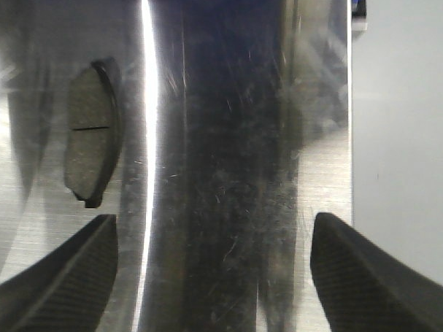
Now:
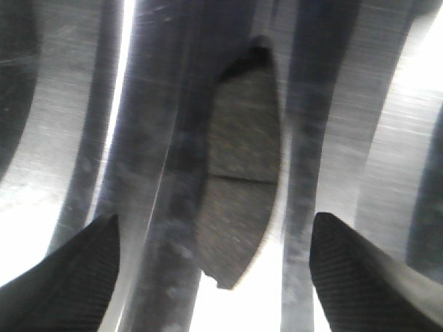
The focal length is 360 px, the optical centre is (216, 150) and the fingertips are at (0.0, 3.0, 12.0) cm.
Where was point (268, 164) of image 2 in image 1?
[102, 116]
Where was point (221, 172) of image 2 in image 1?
[75, 125]
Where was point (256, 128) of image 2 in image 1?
[92, 97]
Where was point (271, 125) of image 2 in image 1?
[101, 94]
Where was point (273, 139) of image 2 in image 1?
[102, 102]
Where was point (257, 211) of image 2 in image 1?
[97, 144]
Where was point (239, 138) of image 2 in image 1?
[83, 104]
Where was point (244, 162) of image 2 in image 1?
[87, 117]
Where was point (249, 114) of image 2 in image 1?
[88, 91]
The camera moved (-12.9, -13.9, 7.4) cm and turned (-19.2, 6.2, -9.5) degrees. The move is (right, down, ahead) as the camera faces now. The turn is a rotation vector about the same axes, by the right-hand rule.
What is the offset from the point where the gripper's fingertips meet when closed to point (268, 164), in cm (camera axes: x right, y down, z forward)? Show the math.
In image 1: (102, 116)
Lens distortion: small
With the camera's turn undone = (102, 116) rotated by (19.2, -6.2, 9.5) degrees = (62, -45)
Disparity in y = -45 - 164 = -209 px
Pixels from centre = -45 - 150 = -195 px
Depth = (focal length * move down - pixels from centre * move ahead) / disparity = (360 * (-13.9) - (-195) * 7.4) / (-209) = (-5004 - (-1443)) / (-209) = -3561 / (-209) = 17.0 cm
Right of the camera = (x - centre x) * depth / focal length = (268 - 216) * 17.0 / 360 = 2.5 cm
Down from the camera = (y - centre y) * depth / focal length = (164 - 150) * 17.0 / 360 = 0.7 cm
From the fingertips = (right, down, depth) - fingertips = (2.5, 0.7, 17.0) - (0.0, 3.0, 12.0) = (2.5, -2.3, 5.0) cm
Would the fingertips close on that exact spot? no
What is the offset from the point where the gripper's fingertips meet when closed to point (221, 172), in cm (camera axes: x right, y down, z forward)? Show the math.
In image 1: (75, 125)
Lens distortion: small
With the camera's turn undone = (75, 125) rotated by (19.2, -6.2, 9.5) degrees = (29, -40)
Disparity in y = -40 - 172 = -212 px
Pixels from centre = -40 - 150 = -190 px
Depth = (focal length * move down - pixels from centre * move ahead) / disparity = (360 * (-13.9) - (-190) * 7.4) / (-212) = (-5004 - (-1406)) / (-212) = -3598 / (-212) = 17.0 cm
Right of the camera = (x - centre x) * depth / focal length = (221 - 216) * 17.0 / 360 = 0.2 cm
Down from the camera = (y - centre y) * depth / focal length = (172 - 150) * 17.0 / 360 = 1.0 cm
From the fingertips = (right, down, depth) - fingertips = (0.2, 1.0, 17.0) - (0.0, 3.0, 12.0) = (0.2, -2.0, 5.0) cm
Would the fingertips close on that exact spot? no
